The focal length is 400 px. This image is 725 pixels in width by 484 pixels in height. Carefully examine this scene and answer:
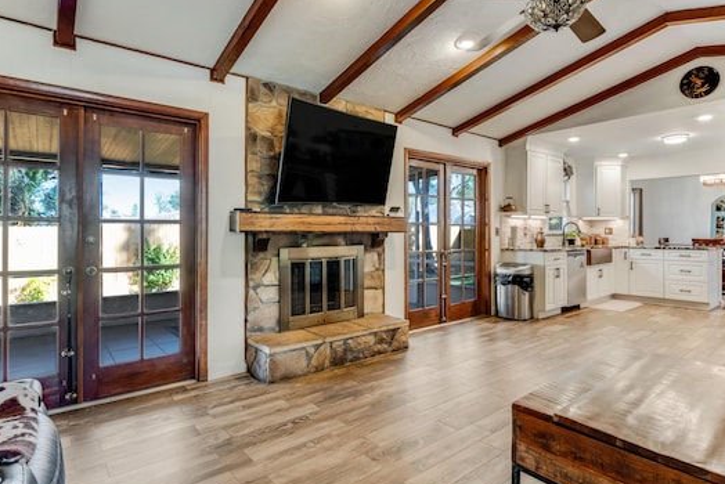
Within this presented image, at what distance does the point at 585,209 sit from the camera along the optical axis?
732 cm

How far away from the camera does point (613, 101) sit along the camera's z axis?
5.15 m

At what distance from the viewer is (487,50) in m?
3.70

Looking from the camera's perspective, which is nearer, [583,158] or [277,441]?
[277,441]

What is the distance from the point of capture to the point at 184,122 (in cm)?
318

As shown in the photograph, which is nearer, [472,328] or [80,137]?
[80,137]

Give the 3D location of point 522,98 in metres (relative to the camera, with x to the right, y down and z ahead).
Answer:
(1.88, -1.69, 4.72)

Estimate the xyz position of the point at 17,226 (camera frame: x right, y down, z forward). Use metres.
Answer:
(-2.28, -0.11, 2.56)

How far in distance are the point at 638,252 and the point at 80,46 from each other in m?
7.95

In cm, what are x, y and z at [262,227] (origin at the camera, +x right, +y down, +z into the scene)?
(-83, -12, 328)

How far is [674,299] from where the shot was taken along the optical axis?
6542 mm

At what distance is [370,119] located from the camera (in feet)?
13.2

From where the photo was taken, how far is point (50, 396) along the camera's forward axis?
2.72 m

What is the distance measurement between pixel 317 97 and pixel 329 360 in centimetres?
252

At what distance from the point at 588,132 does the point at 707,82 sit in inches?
53.2

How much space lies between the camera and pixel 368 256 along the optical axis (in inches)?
175

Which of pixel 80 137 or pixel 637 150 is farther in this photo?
pixel 637 150

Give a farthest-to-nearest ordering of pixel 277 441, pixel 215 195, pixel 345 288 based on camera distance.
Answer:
1. pixel 345 288
2. pixel 215 195
3. pixel 277 441

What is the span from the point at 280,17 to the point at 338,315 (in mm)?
2761

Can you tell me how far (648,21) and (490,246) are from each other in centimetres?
311

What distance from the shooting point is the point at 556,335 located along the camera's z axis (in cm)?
482

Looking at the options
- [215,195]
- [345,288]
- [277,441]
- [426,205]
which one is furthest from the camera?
[426,205]

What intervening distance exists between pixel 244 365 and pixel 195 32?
268cm
